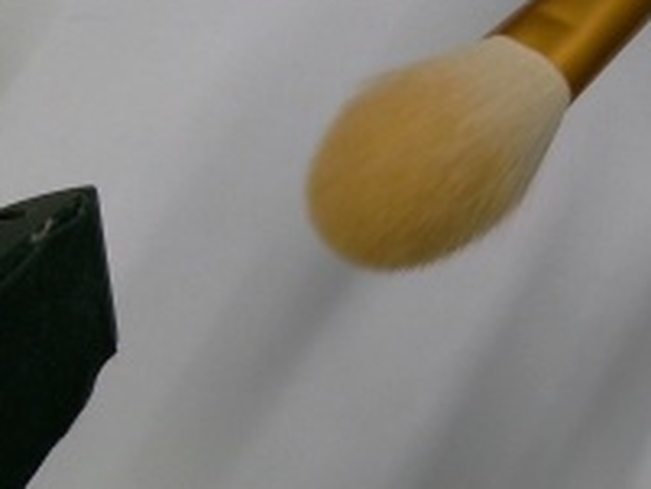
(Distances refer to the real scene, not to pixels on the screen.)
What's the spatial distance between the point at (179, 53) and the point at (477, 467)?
149 mm

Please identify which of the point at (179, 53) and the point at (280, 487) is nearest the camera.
the point at (280, 487)

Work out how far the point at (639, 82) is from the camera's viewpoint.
191 mm

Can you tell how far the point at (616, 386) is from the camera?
174 mm

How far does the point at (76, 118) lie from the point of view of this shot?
223 mm

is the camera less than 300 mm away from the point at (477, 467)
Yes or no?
yes

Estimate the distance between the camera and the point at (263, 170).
207 mm

